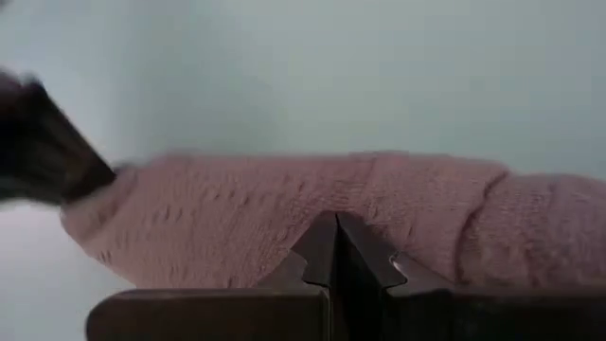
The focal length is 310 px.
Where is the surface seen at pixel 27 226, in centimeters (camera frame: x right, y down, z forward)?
(-28.1, 5.4, 30.7)

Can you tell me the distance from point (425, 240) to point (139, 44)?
360mm

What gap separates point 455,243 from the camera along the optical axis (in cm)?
10.0

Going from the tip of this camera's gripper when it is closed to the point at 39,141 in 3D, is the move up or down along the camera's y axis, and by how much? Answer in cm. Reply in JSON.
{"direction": "up", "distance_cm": 3.5}

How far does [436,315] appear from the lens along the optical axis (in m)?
0.039

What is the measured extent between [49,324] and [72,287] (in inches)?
1.16

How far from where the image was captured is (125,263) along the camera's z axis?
14.7 cm

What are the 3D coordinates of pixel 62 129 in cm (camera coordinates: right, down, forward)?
(-13.7, -2.5, 17.1)

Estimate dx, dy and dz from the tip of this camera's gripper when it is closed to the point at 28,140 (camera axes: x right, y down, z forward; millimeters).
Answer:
(-148, -35, 41)

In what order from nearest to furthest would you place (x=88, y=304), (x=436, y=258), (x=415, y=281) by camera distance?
(x=415, y=281), (x=436, y=258), (x=88, y=304)

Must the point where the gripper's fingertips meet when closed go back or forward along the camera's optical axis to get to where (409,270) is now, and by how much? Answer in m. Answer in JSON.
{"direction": "back", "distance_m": 0.045}

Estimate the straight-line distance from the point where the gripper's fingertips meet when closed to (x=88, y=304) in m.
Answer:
0.215

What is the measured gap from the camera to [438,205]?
10.6 centimetres

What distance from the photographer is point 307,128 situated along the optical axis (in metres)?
0.186

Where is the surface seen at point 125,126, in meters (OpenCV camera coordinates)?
(-0.171, -0.044, 0.289)

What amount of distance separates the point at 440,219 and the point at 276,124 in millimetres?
126

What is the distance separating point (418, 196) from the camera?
10.9 cm

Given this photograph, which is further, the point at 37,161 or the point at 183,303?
the point at 37,161

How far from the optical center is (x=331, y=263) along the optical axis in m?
0.069

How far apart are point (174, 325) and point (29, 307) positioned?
0.315 metres

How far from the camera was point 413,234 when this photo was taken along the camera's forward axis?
0.347ft

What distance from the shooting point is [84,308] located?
8.66 inches

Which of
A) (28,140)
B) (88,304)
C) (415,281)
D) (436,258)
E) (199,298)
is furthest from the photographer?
(88,304)

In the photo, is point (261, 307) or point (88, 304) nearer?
point (261, 307)

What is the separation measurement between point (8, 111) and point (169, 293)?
0.170 m

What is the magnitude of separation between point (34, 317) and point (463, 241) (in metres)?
0.318

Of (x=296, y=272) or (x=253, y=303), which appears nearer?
(x=253, y=303)
